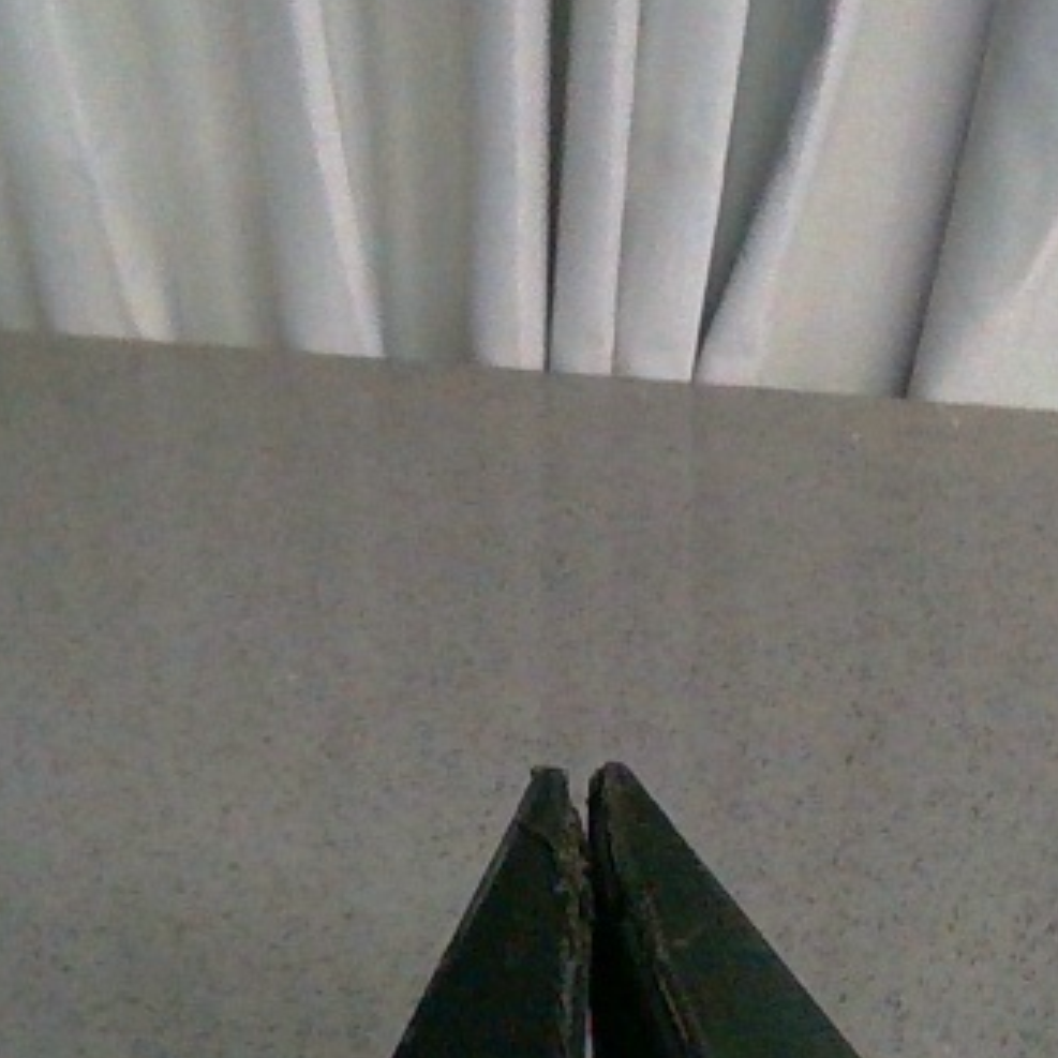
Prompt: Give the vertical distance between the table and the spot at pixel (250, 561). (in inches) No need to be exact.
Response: 0

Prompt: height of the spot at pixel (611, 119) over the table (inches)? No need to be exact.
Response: 5

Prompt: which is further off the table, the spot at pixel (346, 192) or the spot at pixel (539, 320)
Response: spot at pixel (346, 192)

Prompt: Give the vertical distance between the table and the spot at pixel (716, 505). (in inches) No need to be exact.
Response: 0

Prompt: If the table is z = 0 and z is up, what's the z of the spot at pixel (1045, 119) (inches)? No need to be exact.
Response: 6

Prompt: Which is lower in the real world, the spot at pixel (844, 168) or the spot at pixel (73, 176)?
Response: spot at pixel (73, 176)

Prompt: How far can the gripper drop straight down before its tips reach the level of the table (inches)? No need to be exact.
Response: 9

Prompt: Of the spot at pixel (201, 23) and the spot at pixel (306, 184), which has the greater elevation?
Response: spot at pixel (201, 23)

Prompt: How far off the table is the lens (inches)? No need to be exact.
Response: 12

